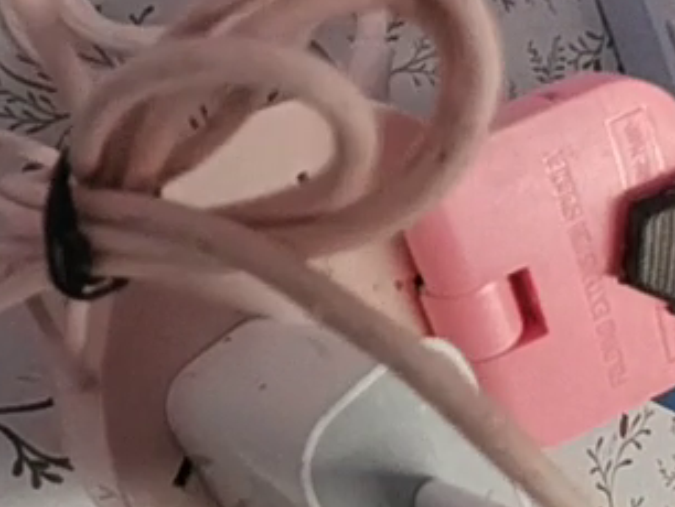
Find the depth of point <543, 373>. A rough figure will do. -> 14 centimetres.
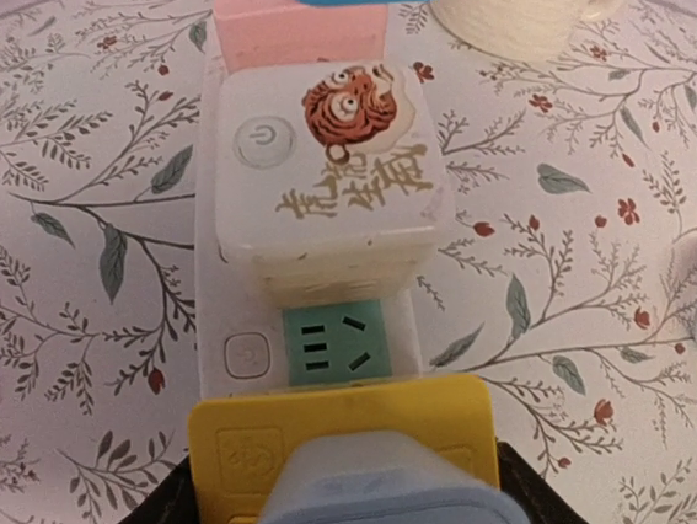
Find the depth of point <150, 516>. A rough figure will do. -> 6 centimetres.
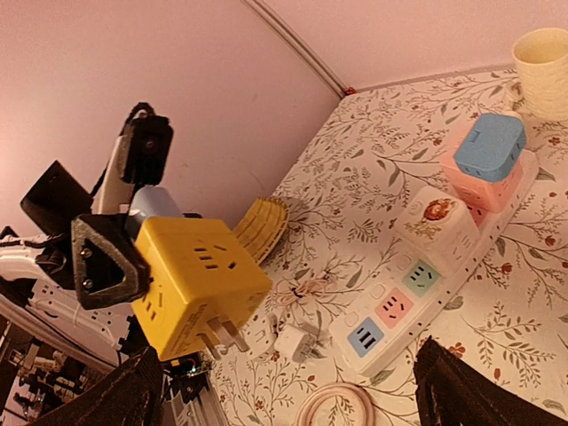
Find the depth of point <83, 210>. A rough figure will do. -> 25 centimetres.
